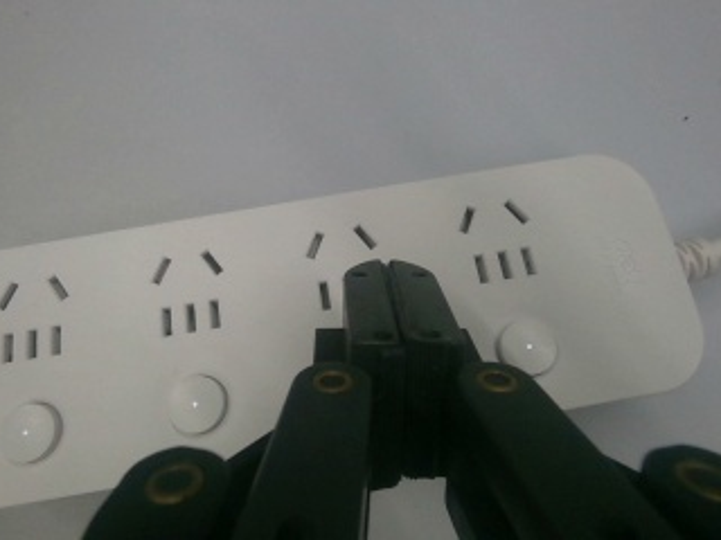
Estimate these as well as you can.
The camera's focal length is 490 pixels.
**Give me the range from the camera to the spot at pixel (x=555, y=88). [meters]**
Somewhere near 0.182 m.

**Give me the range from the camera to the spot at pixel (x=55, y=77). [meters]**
Somewhere near 0.179 m.

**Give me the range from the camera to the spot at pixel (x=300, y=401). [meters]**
Somewhere near 0.067 m.

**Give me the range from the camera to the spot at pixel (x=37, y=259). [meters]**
Somewhere near 0.128 m.

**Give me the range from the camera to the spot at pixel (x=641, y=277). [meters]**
Somewhere near 0.131 m.

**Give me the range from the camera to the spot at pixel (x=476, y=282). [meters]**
Somewhere near 0.129 m.

